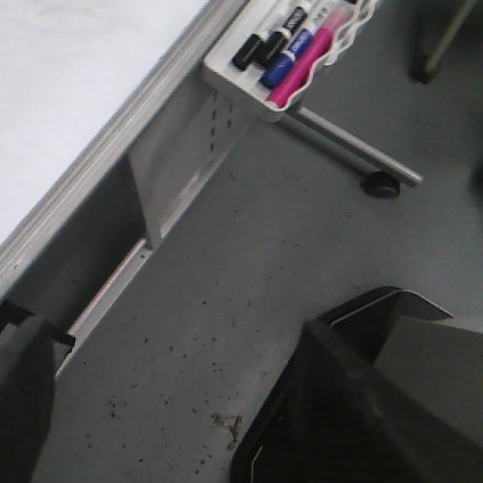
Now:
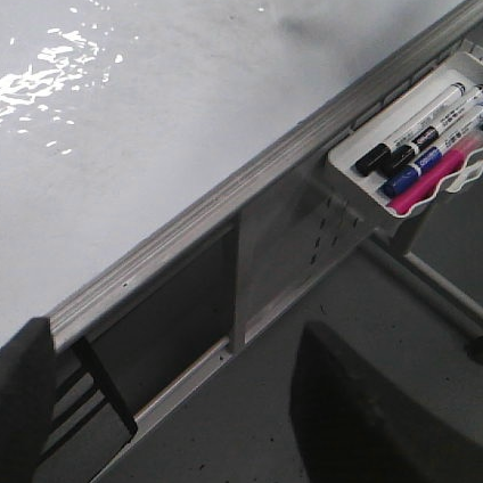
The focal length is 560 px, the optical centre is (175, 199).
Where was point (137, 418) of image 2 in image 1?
[72, 331]
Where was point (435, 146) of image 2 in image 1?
[305, 27]
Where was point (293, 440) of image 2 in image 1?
[223, 299]
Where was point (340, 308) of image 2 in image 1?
[248, 172]
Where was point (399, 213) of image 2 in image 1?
[278, 106]
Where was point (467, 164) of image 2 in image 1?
[337, 40]
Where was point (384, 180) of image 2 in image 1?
[261, 72]
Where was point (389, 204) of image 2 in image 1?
[268, 97]
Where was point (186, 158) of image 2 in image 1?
[46, 126]
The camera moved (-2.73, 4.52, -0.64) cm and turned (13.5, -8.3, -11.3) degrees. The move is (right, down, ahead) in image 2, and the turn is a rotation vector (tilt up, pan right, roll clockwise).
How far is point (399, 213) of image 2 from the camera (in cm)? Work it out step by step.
Same point in image 1: (278, 106)
Lens distortion: small
With the camera's turn undone = (278, 106) rotated by (-13.5, 8.3, 11.3) degrees = (367, 268)
Parallax in y = 268 − 213 = 55 px
Pixels from centre = 268 − 199 = 69 px
Depth = (focal length × move down − pixels from centre × move ahead) ÷ parallax = (560 × 4.52 − 69 × (-0.64)) ÷ 55 = (2531.2 − (-44.16)) ÷ 55 = 2575.36 ÷ 55 = 46.8 cm
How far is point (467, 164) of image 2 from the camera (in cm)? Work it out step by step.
Same point in image 1: (337, 40)
Lens distortion: small
With the camera's turn undone = (337, 40) rotated by (-13.5, 8.3, 11.3) degrees = (439, 214)
Parallax in y = 214 − 164 = 50 px
Pixels from centre = 214 − 199 = 15 px
Depth = (focal length × move down − pixels from centre × move ahead) ÷ parallax = (560 × 4.52 − 15 × (-0.64)) ÷ 50 = (2531.2 − (-9.6)) ÷ 50 = 2540.8 ÷ 50 = 50.8 cm
